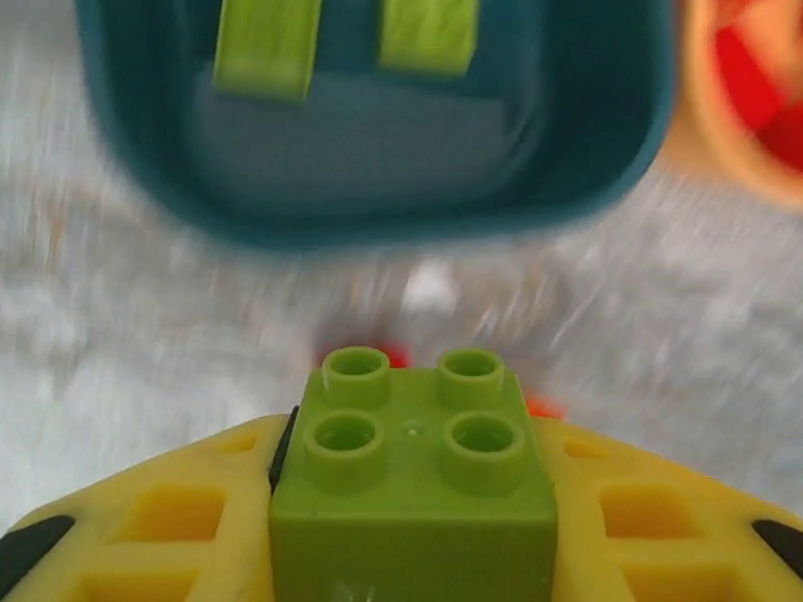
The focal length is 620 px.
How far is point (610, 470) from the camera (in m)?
0.07
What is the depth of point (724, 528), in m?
0.06
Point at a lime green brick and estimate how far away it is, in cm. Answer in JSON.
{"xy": [264, 56], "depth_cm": 20.9}
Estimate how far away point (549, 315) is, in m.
0.25
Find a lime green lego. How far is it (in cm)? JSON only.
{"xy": [413, 495], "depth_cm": 6.4}
